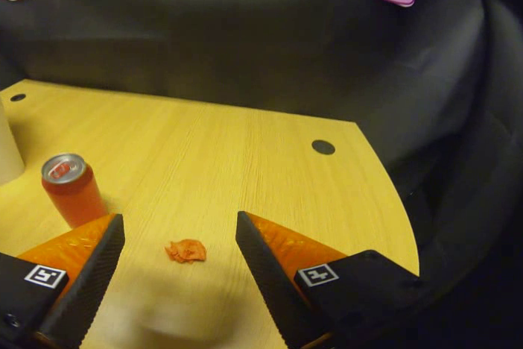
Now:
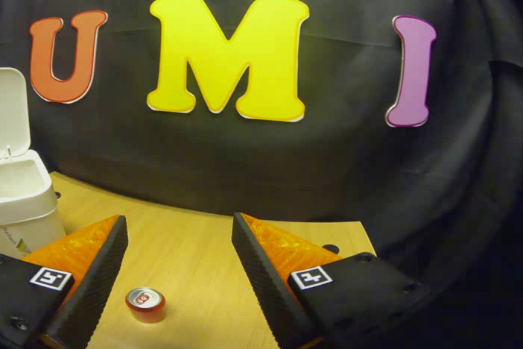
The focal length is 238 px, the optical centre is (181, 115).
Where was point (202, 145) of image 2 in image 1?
[161, 10]
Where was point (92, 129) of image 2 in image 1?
[53, 17]
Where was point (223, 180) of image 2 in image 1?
[187, 50]
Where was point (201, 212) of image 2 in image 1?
[169, 97]
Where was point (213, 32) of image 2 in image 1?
out of view
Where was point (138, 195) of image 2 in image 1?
[103, 85]
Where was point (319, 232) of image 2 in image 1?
[308, 128]
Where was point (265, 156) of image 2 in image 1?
[231, 17]
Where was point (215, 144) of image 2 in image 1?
[175, 7]
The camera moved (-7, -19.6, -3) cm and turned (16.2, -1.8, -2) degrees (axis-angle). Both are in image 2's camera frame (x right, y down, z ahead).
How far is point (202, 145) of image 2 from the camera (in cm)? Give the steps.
Match in image 1: (161, 10)
Lens distortion: too large to triangulate
Estimated depth ≈ 55.3 cm
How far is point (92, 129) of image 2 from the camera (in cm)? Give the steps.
Match in image 1: (53, 17)
Lens distortion: too large to triangulate
Estimated depth ≈ 63.8 cm
